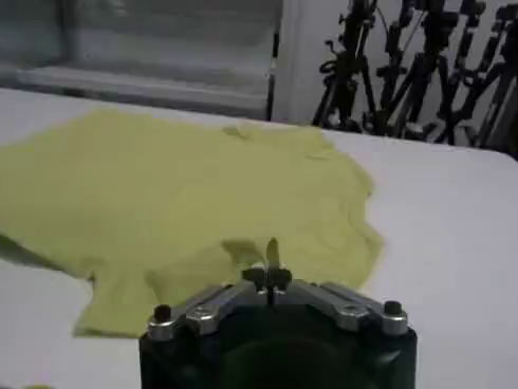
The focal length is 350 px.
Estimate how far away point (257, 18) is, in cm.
136.2
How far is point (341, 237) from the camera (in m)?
0.363
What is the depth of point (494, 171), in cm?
57.5
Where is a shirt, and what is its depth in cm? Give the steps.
Pixel: (169, 200)
Edges: (9, 247), (363, 168)
Size in pixels = √((363 − 9)² + (247 − 168)²) = 363 px
Real size ≈ 44.5 cm
Distance from the camera = focal length × real size / size in pixels = 350 × 44.5 / 363 = 42.9 cm
